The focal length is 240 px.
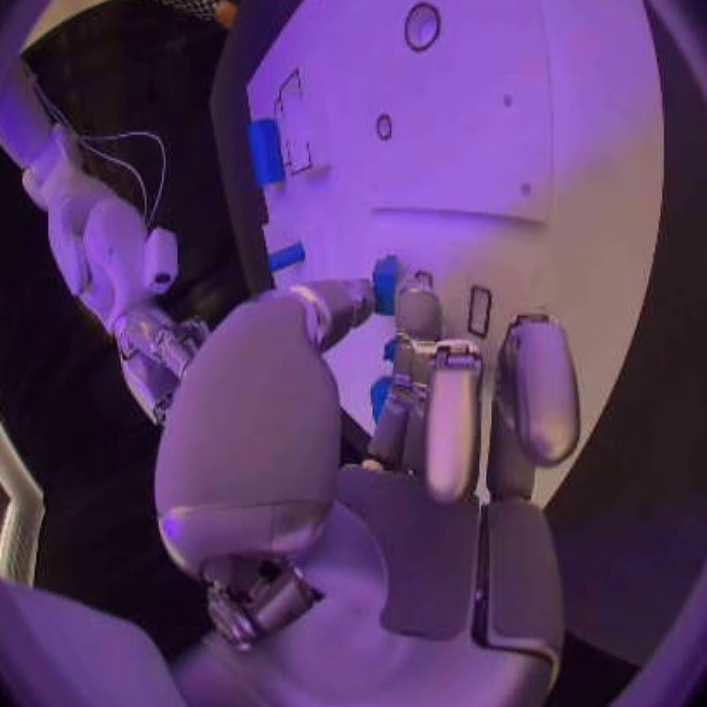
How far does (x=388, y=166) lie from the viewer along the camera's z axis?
123 millimetres

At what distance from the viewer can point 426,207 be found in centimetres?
11.6

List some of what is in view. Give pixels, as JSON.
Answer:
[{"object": "small blue peg", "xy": [387, 281]}]

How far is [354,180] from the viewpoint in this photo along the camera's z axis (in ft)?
0.50

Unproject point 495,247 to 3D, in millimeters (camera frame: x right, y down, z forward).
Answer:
(72, -42, 100)

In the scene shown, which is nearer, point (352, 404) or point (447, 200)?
point (447, 200)

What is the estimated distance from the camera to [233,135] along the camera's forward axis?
0.999 ft

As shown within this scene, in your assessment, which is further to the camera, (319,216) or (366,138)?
(319,216)

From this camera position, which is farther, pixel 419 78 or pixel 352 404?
pixel 352 404

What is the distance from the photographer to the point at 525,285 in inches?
3.73

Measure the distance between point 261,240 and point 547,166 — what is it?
0.39 m

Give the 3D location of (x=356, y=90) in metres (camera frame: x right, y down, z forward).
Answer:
(0.001, -0.140, 0.116)

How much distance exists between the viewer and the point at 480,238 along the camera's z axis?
105 mm

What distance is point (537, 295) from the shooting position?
0.09 m

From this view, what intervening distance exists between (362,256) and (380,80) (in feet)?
0.34

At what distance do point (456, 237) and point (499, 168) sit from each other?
3.9cm

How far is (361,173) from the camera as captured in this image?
5.67 inches

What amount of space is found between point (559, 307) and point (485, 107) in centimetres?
8.4
